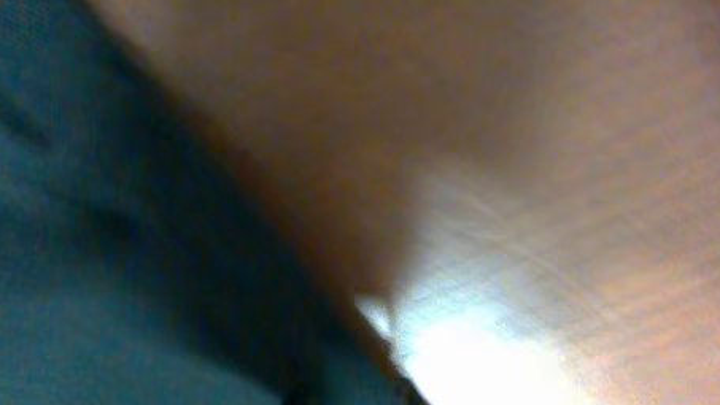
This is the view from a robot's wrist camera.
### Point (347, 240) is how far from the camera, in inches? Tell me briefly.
That's 3.7 inches.

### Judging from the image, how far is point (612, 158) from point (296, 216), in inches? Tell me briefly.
2.2 inches

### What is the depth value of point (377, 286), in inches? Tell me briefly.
Maybe 3.9 inches.

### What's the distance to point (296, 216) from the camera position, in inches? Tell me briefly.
Looks like 3.7 inches.

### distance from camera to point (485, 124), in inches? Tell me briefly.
Looks like 3.5 inches.

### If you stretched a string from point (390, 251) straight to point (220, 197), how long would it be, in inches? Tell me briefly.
1.3 inches or so.

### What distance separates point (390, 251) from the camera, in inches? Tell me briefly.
The depth is 3.8 inches.

